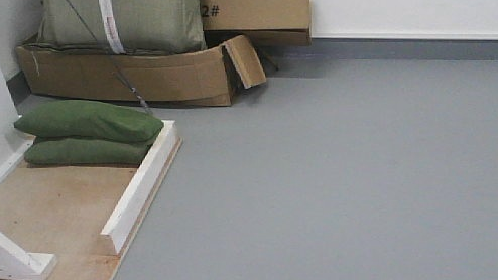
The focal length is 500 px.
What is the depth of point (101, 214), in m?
1.57
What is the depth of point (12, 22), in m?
2.12
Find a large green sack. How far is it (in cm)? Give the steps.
Location: (154, 7)
Endpoints: (44, 14), (200, 14)
Span in the image = 200 − 44 = 156 px
True span ≈ 59.1 cm
Distance = focal length × true span / span in the image = 500 × 59.1 / 156 = 189.4 cm
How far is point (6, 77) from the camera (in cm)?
211.1
